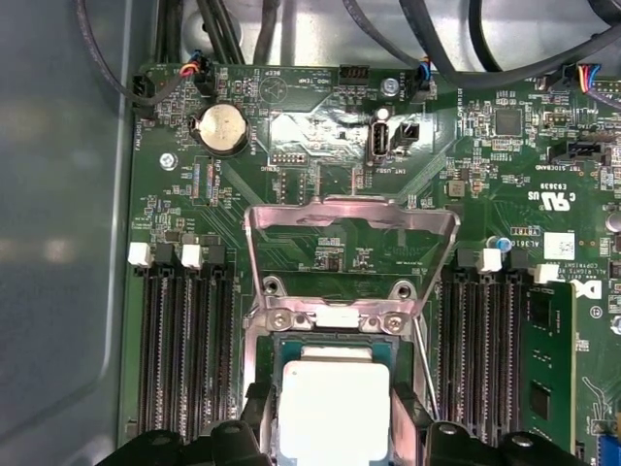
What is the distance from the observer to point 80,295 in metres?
0.137

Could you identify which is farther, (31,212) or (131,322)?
(131,322)

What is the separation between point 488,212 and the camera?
0.164 metres

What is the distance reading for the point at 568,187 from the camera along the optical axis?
16.4 cm

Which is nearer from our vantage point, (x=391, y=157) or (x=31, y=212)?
(x=31, y=212)

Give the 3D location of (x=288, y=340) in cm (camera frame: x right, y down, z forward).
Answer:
(-0.8, 4.2, 15.7)

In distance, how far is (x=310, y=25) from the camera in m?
0.181

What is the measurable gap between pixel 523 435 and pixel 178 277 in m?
0.130

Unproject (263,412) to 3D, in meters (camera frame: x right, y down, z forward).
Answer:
(-0.014, 0.056, 0.123)

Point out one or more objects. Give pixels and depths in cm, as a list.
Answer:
- cpu (335, 402): 14.9 cm

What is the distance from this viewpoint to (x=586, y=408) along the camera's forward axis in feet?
0.524

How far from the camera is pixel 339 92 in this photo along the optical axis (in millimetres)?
166

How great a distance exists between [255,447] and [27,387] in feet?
0.241

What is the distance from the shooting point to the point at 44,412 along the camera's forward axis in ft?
0.393

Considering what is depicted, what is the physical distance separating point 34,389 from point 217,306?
0.216ft

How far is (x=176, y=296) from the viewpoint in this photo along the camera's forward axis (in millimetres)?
159

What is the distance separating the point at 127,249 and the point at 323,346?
0.302 ft
